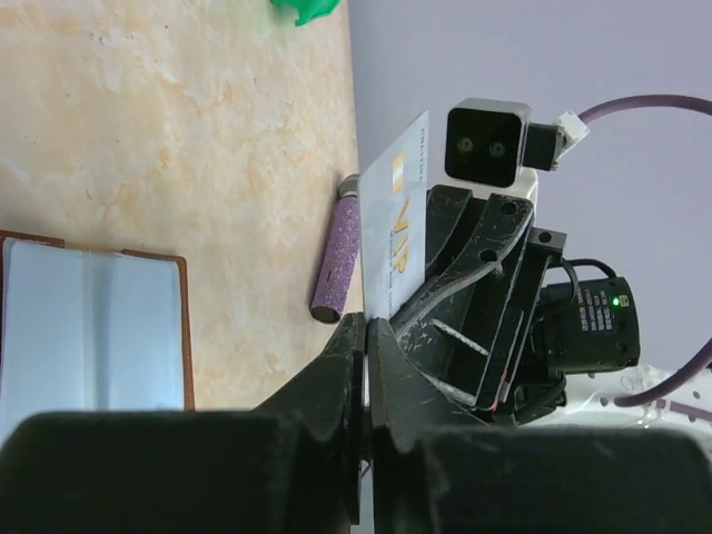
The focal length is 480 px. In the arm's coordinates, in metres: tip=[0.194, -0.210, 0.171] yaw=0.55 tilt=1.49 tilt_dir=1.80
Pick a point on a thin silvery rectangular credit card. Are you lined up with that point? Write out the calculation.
Thin silvery rectangular credit card: pixel (393, 180)
Where the gripper would land if it went straight down: (20, 350)
Offset right in the picture ≈ -0.021 m (measured parallel to the ground, though from here the point appears right of the landing spot)
Offset up in the picture ≈ 0.039 m
Picture right, in the arm's axes = (cos(yaw), sin(yaw)) = (cos(0.55), sin(0.55)) = (0.853, 0.523)
Picture up, in the arm's axes = (-sin(yaw), cos(yaw)) = (-0.523, 0.853)
Move = offset right × picture right + offset up × picture up = -0.021 × (0.853, 0.523) + 0.039 × (-0.523, 0.853) = (-0.038, 0.022) m
Target = tip + move = (0.194, -0.210) + (-0.038, 0.022) = (0.156, -0.188) m
Distance to move = √((-0.038)² + 0.022²) = 0.044 m
Lined up (within 0.02 m)? 0.044 ≥ 0.02, so no
